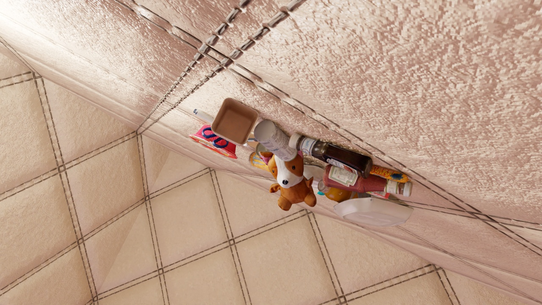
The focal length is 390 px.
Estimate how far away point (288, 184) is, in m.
1.041
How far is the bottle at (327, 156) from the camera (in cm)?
89.1
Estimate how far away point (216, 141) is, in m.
1.379
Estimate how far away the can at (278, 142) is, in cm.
98.2
